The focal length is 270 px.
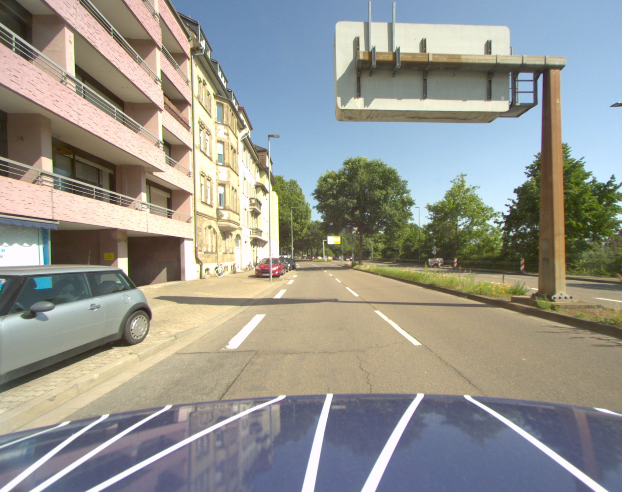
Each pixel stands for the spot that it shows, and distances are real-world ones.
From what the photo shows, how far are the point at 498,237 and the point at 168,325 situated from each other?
38.8 meters

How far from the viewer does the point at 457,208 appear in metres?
35.0

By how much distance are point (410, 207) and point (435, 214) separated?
973 cm

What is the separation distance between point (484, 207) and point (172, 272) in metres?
37.5

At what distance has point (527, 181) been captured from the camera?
20.2 meters

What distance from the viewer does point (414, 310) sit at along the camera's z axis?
744 cm

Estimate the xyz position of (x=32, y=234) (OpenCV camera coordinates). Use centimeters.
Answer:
(-783, -28, 822)

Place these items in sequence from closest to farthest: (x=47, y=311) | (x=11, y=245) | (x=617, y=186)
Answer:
(x=47, y=311), (x=11, y=245), (x=617, y=186)

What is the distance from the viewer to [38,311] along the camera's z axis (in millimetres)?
3897

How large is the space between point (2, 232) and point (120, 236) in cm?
521

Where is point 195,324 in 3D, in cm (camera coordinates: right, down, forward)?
(-305, 211, 732)

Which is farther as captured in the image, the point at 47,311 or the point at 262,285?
the point at 262,285

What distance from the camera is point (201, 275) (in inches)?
703

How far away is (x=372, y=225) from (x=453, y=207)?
11017 millimetres

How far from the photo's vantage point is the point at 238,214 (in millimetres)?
24092

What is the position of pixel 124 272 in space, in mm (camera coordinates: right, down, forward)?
(-8419, 1220, 12842)

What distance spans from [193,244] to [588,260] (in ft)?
87.8

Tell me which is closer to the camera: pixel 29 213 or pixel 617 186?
pixel 29 213

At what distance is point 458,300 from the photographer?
8.59m

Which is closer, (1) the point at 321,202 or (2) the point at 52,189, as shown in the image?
(2) the point at 52,189

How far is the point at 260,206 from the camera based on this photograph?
3491 cm

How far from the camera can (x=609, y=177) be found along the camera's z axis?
63.2 ft

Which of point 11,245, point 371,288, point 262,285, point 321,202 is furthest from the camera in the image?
point 321,202
